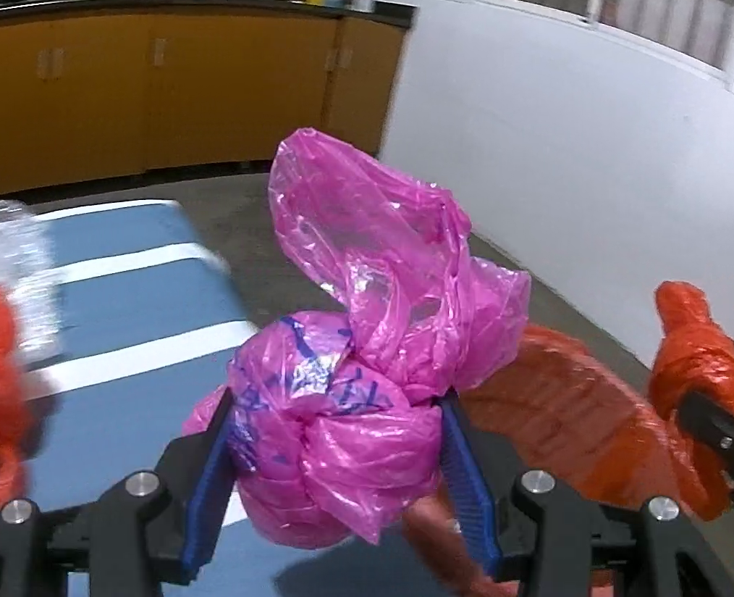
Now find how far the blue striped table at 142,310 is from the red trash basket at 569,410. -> 41.6cm.
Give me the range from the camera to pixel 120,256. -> 38.2cm.
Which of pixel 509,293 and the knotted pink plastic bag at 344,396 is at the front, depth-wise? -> The knotted pink plastic bag at 344,396.
